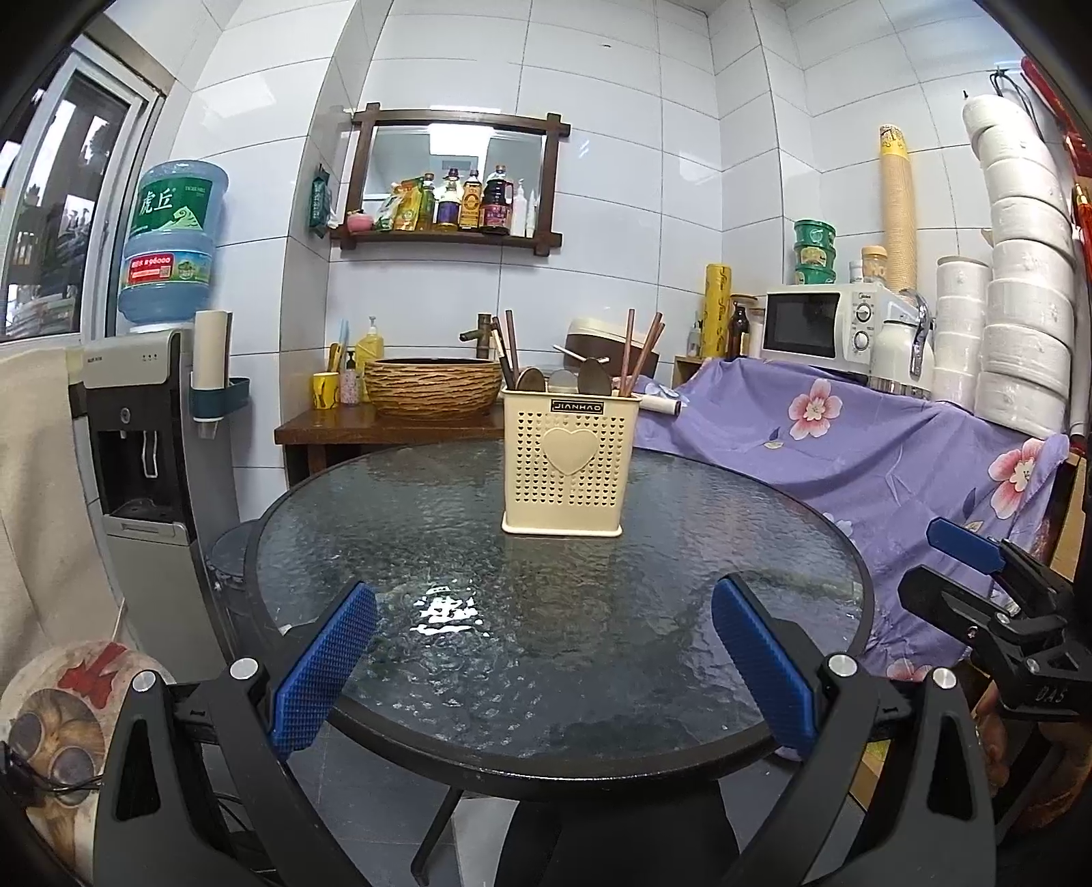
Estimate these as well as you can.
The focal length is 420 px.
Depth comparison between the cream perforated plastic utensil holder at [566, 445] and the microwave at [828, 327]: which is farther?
The microwave.

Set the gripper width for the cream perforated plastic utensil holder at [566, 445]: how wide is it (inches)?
5.2 inches.

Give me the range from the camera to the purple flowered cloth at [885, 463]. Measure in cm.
64.1 centimeters.

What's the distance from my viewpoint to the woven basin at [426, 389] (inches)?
38.0 inches.

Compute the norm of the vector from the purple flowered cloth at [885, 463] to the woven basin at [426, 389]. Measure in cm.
103.6 centimeters.

